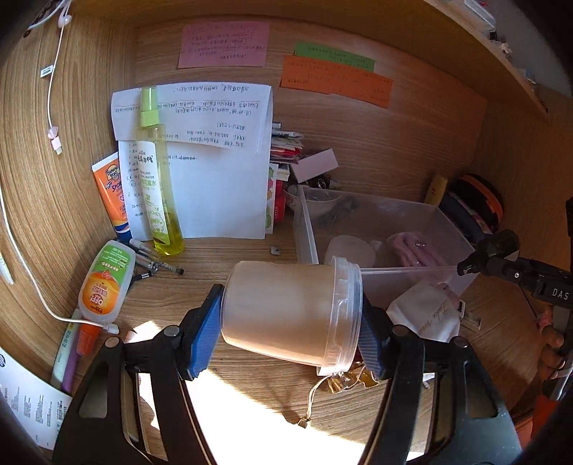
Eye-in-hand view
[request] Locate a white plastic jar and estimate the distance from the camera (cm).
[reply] (287,311), 9.5 centimeters
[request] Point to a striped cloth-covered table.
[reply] not in the image
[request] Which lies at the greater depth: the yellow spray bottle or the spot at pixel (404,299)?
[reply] the yellow spray bottle
